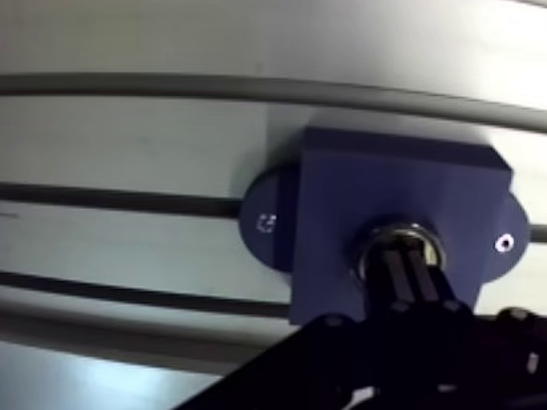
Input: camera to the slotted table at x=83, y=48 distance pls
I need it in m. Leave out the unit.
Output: 0.181
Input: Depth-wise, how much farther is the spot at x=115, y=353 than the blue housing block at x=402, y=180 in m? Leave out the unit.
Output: 0.067
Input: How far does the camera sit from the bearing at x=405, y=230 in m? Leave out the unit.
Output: 0.172
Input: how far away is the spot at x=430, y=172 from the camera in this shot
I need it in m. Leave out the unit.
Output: 0.169
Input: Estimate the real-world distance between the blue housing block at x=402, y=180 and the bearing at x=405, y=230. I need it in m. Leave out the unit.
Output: 0.017
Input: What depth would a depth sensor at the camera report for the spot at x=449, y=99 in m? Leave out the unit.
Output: 0.184
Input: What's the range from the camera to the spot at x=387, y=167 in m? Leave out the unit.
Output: 0.169
